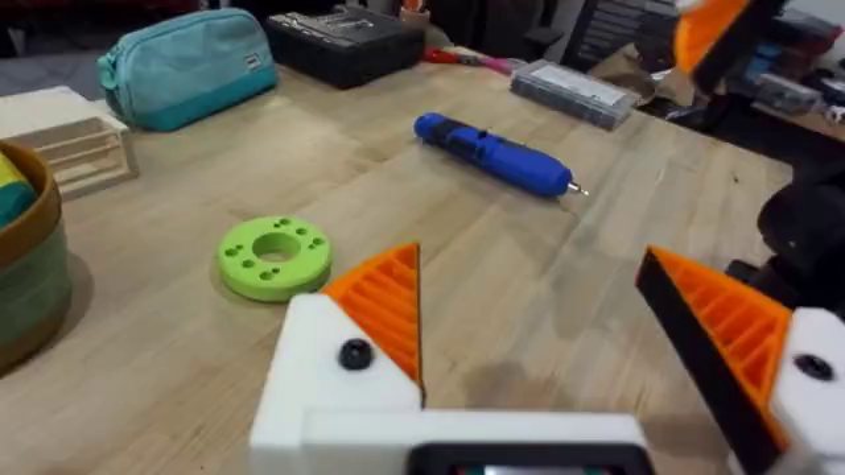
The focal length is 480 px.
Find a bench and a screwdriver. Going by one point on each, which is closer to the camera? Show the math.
Bench: pixel (528, 290), depth ≈ 43.4 cm
Screwdriver: pixel (497, 153), depth ≈ 56.0 cm
Depths: 43.4 < 56.0
Answer: bench
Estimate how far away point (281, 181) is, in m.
0.50
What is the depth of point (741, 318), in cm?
13.3
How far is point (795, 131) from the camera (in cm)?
152.8
